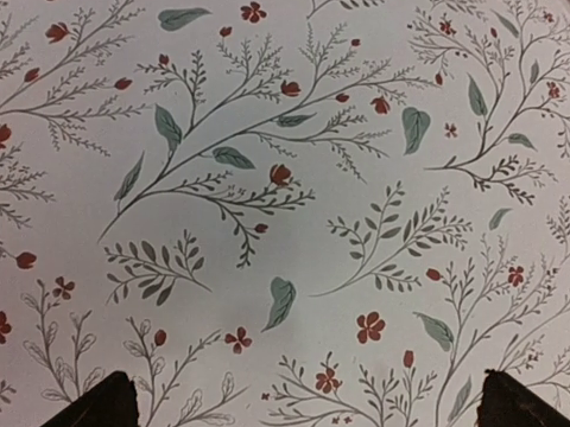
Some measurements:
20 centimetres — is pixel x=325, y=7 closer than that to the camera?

no

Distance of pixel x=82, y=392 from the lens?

17.3 centimetres

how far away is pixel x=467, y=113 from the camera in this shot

24.5 centimetres

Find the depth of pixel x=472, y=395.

20.4 centimetres

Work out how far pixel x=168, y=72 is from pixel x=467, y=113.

19.1 centimetres

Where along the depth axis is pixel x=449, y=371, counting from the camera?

20.6 centimetres

